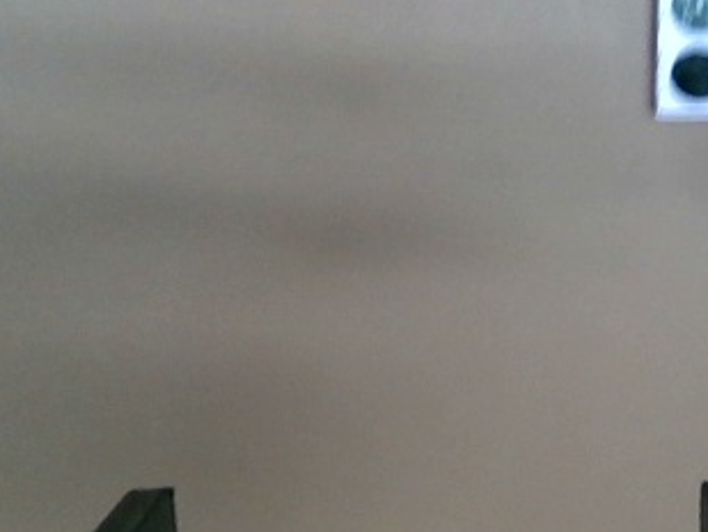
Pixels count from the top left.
- Could you estimate how far pixel (x=551, y=427) is from the camera? A rough figure will do.
- 57 cm
- Distance of pixel (x=63, y=145) from camera < 30 cm? Yes or no?
- no
- How far off is pixel (x=106, y=33) from whoever took this picture? A rough figure will do.
- 55 cm
- Please report the distance between the lens and pixel (x=493, y=471). A rough figure will do.
- 59 cm
- distance from pixel (x=551, y=427) to pixel (x=40, y=154)? A rough figure will do.
- 36 cm
